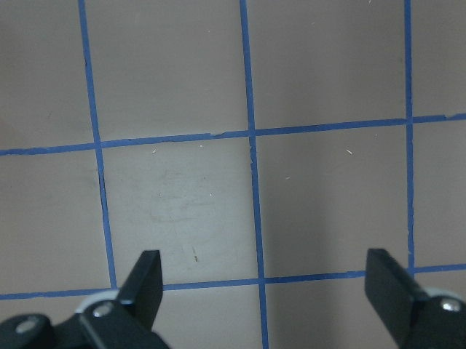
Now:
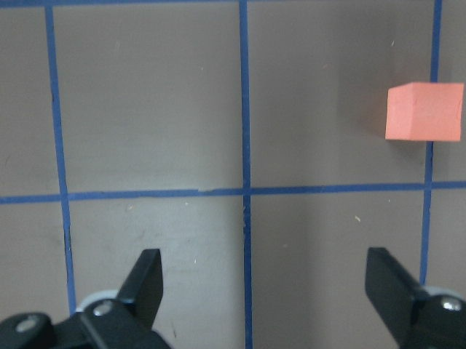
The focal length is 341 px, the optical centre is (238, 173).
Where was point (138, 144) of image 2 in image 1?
[158, 96]
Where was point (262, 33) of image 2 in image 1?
out of view
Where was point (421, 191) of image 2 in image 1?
[404, 125]
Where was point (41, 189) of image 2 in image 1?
[79, 139]
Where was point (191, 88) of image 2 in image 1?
[201, 46]
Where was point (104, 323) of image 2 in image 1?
on the gripper
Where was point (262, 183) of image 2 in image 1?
[265, 125]
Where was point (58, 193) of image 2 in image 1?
[92, 141]
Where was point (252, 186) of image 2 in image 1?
[256, 128]
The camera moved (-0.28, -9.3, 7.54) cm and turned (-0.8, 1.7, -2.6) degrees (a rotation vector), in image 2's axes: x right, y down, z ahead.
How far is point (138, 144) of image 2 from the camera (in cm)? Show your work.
In image 1: (158, 96)
Lens distortion: small
With the camera's turn undone = (158, 96) rotated by (0.8, -1.7, 2.6) degrees = (151, 87)
Shift in y = 87 - 144 = -57 px
Pixels from centre = 87 - 173 = -86 px
Depth = (focal length * move down - pixels from centre * move ahead) / shift = (341 * (-9.3) - (-86) * 7.54) / (-57) = (-3171.3 - (-648.44)) / (-57) = -2522.86 / (-57) = 44.3 cm
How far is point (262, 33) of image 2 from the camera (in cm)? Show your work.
In image 1: out of view, so can't triangulate
Depth by eye: about 42.5 cm
